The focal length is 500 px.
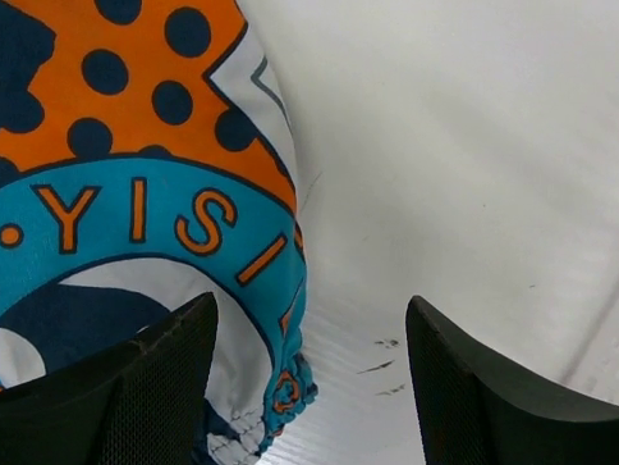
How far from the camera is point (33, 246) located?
0.478ft

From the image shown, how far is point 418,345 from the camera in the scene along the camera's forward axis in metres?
0.125

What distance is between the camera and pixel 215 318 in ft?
0.487

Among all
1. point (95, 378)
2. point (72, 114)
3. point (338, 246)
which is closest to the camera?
point (95, 378)

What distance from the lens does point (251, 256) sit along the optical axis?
16.1cm

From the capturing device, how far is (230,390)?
0.165 meters

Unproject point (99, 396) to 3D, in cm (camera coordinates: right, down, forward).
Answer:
(-3.3, 2.6, 7.9)

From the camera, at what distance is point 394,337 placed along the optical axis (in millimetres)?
208

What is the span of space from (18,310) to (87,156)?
4.9cm

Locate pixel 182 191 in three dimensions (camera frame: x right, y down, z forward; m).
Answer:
(-0.038, -0.012, 0.153)

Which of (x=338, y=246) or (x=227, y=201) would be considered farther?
(x=338, y=246)

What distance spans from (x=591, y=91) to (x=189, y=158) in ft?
0.567

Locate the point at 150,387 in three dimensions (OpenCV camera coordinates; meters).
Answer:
(-0.030, 0.030, 0.096)

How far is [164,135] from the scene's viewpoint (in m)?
0.150

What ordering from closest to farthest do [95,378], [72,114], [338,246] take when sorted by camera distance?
[95,378], [72,114], [338,246]

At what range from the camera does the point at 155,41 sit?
5.77 inches

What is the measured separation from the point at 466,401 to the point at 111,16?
0.442 feet

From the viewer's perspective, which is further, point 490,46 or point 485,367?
point 490,46

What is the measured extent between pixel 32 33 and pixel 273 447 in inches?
6.52

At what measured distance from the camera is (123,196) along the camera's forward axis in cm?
14.9

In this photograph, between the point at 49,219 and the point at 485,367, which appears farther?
the point at 49,219

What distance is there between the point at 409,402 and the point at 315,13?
0.161 metres
